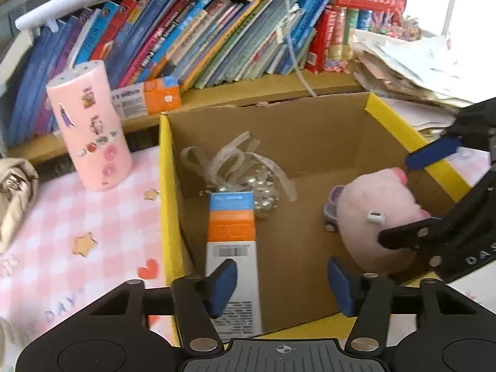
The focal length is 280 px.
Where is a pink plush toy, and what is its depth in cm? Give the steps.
Pixel: (377, 201)
Endpoints: (344, 245), (416, 202)
Size in the image = sqrt((416 - 344)**2 + (245 - 202)**2) = 84 px
Physical size ~ 6.7 cm
Distance from the camera = focal length * physical size / size in the image = 280 * 6.7 / 84 = 22.3 cm
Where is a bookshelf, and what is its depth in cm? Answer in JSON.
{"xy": [270, 87], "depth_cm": 47.4}
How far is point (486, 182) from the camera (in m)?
0.130
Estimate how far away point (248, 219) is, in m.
0.240
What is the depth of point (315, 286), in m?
0.254
